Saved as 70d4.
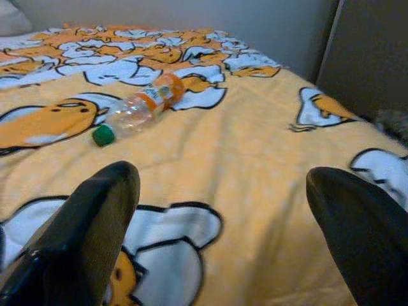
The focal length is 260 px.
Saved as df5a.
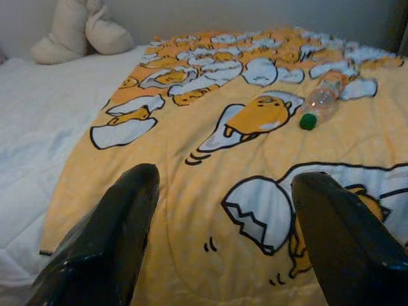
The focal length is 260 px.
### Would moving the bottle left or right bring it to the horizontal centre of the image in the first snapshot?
right

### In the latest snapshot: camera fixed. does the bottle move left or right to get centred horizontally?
left

